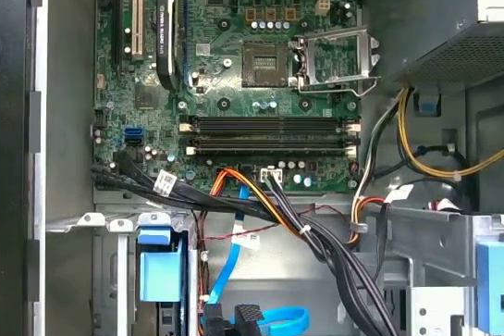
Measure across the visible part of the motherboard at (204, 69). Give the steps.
Physical size ≈ 24.1 cm
Endpoints: (96, 67), (363, 74)
Size in pixels = √((363 - 96)² + (74 - 67)²) = 267 px
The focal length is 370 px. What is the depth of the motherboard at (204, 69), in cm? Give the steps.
Distance = focal length · physical size / size in pixels = 370 · 24.1 / 267 = 33.4 cm
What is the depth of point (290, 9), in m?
0.333
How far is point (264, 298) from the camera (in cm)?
35.2
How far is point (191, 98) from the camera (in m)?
0.339
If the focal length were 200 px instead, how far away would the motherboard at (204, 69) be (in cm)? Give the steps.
Distance = focal length · physical size / size in pixels = 200 · 24.1 / 267 = 18.1 cm
